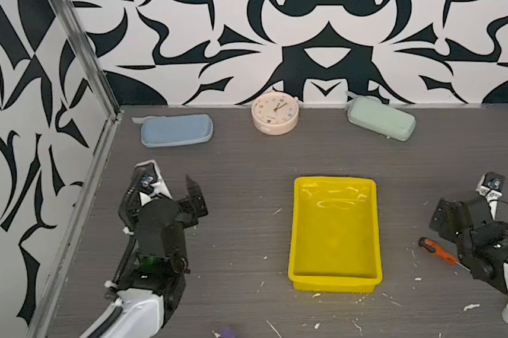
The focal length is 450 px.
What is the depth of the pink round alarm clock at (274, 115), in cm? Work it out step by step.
Opposite edges: (250, 115), (299, 115)
Physical size ≈ 13.1 cm
Size in pixels = 299 - 250 = 49 px
Distance = focal length * physical size / size in pixels = 450 * 13.1 / 49 = 120.3 cm
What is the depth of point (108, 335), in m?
0.514
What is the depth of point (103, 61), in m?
1.162
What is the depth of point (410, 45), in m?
1.141
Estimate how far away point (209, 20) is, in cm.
108.3
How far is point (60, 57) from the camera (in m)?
1.048
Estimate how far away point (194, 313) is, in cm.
88.5
